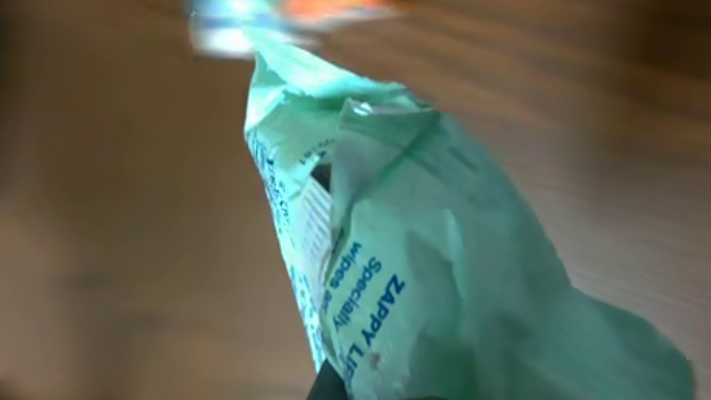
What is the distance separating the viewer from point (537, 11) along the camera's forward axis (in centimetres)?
21.4

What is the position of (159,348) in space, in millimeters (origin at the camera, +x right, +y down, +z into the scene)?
(-141, 107, 373)

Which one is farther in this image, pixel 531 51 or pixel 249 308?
pixel 249 308

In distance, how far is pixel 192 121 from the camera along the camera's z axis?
32.6 cm

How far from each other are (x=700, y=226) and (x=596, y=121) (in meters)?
0.060

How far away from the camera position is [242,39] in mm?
260

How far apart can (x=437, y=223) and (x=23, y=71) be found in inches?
17.58

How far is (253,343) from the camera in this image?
327mm

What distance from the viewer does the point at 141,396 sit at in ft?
1.288

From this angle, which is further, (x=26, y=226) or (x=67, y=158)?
(x=26, y=226)

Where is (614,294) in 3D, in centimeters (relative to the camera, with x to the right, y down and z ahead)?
(11.5, 4.2, 21.5)

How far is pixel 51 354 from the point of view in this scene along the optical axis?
446 mm

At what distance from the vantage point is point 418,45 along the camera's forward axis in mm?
244

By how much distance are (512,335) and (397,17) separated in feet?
0.686

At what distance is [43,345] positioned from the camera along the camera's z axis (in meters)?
0.450

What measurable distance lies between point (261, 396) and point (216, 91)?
19.6cm

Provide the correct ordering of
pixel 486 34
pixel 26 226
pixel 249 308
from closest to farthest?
1. pixel 486 34
2. pixel 249 308
3. pixel 26 226

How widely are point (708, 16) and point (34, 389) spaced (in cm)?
56.7

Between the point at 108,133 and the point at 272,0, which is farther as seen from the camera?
the point at 108,133

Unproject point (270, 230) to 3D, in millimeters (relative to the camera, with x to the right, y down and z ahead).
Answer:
(-51, 18, 307)

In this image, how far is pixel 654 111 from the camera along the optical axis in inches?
7.77

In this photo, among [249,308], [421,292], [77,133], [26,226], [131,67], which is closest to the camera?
[421,292]

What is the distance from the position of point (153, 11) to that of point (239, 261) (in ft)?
0.563
